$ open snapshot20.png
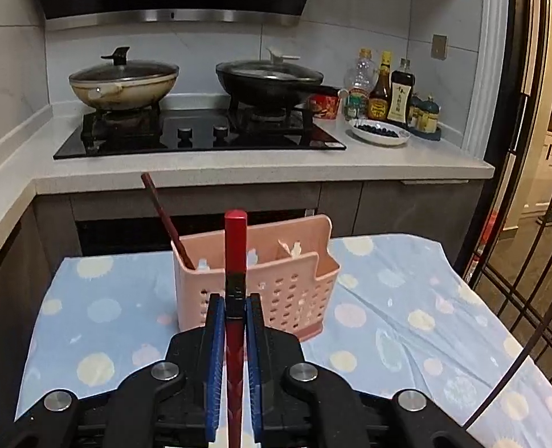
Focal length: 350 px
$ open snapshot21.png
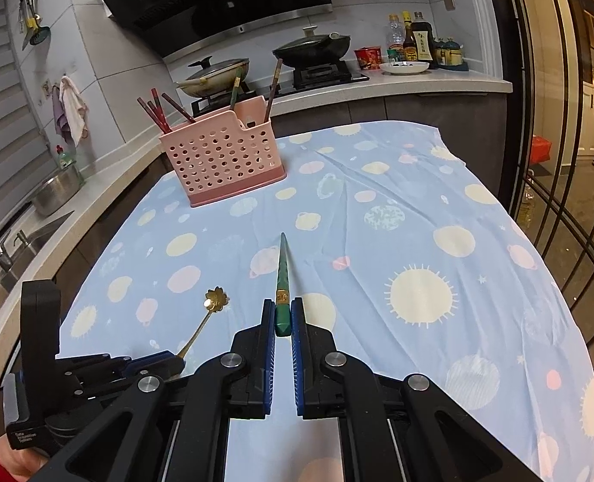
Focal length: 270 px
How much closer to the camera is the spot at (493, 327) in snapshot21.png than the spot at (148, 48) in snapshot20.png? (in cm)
87.6 cm.
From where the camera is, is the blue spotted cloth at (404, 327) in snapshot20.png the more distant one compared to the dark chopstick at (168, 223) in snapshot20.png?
Yep.
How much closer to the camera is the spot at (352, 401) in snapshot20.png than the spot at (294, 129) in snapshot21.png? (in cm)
74.0 cm.
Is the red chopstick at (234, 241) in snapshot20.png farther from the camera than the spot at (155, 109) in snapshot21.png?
Nope.
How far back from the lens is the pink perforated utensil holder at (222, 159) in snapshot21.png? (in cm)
Approximately 41.4 cm.
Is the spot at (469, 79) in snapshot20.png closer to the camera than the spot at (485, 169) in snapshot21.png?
Nope.
